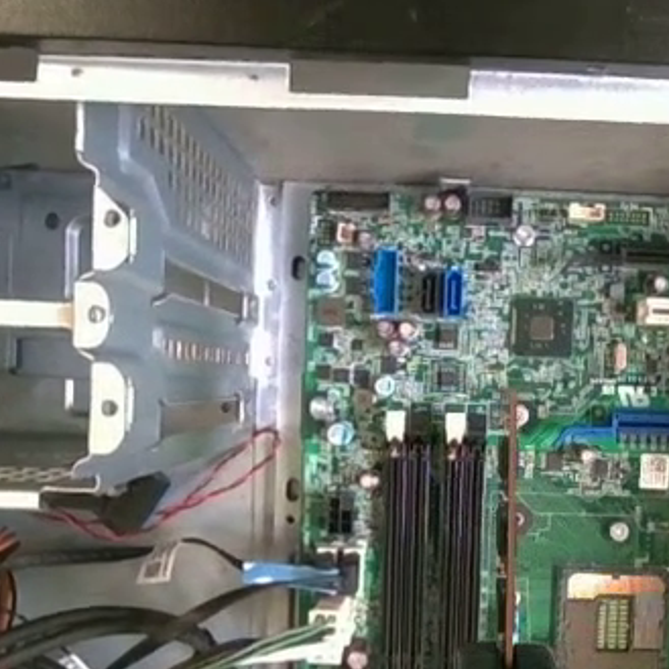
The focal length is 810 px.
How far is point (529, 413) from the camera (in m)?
0.301
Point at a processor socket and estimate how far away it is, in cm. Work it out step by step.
Position in the image: (611, 619)
Edge pixels: (559, 625), (668, 630)
Size in pixels = √((668 − 559)² + (630 − 625)²) = 109 px
True size ≈ 4.2 cm
Depth = focal length × true size ÷ size in pixels = 810 × 4.2 ÷ 109 = 31.2 cm
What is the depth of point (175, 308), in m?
0.208
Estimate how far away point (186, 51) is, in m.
0.140
